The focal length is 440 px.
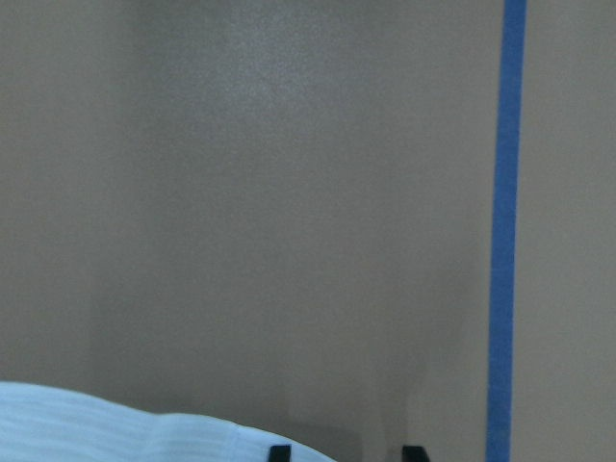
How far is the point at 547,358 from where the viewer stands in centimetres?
17.6

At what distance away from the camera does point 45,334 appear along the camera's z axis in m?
0.151

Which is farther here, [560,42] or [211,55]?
[560,42]

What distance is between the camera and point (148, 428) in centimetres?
15.1

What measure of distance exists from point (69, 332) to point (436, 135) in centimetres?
15.2

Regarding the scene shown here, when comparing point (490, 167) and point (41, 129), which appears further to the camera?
point (490, 167)

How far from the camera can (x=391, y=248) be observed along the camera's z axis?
17.0 centimetres

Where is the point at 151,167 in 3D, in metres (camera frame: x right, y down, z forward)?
(-0.056, -0.022, 0.159)

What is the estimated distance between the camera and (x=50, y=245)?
6.00 inches

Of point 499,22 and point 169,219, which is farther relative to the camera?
point 499,22

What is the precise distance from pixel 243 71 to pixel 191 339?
99mm

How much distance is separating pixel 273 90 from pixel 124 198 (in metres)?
0.067

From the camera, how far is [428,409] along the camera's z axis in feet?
0.550

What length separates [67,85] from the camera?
0.514ft

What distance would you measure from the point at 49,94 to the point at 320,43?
9.9 centimetres

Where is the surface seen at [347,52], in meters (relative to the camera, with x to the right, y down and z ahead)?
(0.015, -0.068, 0.172)

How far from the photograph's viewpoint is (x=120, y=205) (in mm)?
157

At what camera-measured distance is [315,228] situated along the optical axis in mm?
166

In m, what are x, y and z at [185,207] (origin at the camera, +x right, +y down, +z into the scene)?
(-0.044, -0.008, 0.160)

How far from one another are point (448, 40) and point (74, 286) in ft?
0.551

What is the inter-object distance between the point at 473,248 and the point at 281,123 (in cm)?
8.8
